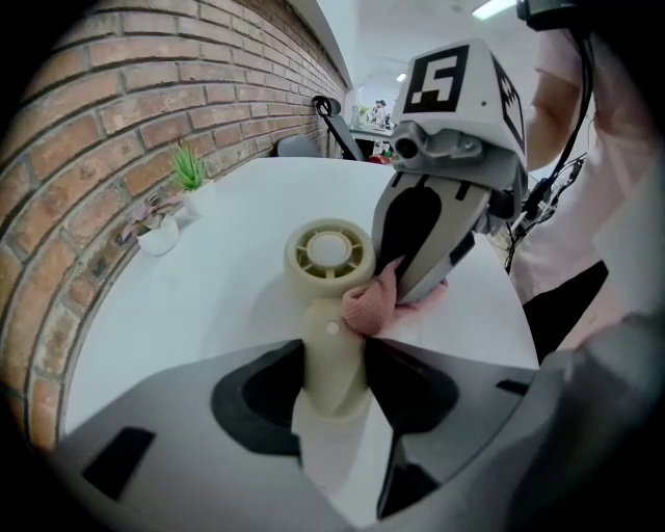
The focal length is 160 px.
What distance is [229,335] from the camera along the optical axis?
11.0cm

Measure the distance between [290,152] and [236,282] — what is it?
1.984 ft

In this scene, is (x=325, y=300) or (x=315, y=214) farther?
(x=315, y=214)

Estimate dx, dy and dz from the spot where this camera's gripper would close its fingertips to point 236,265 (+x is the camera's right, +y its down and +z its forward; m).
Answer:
(-0.114, -0.051, 0.046)

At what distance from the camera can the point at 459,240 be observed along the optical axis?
81mm

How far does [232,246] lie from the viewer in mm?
173

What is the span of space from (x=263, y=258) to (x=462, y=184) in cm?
18.9

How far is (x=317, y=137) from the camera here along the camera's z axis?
101.2 cm

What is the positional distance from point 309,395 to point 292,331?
50 mm

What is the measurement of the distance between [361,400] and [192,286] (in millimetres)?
187

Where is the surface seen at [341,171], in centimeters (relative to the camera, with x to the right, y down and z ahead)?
(2.0, -22.1, 34.4)

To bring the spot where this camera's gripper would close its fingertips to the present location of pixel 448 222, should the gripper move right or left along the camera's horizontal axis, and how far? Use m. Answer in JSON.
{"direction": "right", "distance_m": 0.066}

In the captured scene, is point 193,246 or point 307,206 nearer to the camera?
point 193,246

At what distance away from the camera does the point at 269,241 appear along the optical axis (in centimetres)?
18.1

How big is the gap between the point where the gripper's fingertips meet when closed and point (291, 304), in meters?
0.053

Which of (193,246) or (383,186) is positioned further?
(383,186)

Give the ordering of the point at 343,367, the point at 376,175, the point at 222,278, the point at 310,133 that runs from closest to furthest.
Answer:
the point at 343,367
the point at 222,278
the point at 376,175
the point at 310,133

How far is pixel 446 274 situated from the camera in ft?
0.327

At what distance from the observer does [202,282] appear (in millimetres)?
138

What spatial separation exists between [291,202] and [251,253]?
11.9 centimetres

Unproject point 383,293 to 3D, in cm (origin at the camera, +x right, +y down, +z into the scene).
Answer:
(3.4, 2.0, 9.9)

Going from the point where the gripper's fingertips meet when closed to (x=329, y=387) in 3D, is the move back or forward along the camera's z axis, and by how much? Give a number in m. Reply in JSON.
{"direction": "back", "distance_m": 0.035}

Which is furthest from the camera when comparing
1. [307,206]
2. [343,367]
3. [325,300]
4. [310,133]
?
[310,133]

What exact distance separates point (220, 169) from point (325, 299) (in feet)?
1.467

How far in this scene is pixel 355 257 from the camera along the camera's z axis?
0.114 meters

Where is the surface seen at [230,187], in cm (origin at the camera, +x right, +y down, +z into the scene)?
(-22.5, -16.6, 28.5)

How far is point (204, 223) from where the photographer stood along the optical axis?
0.201 meters
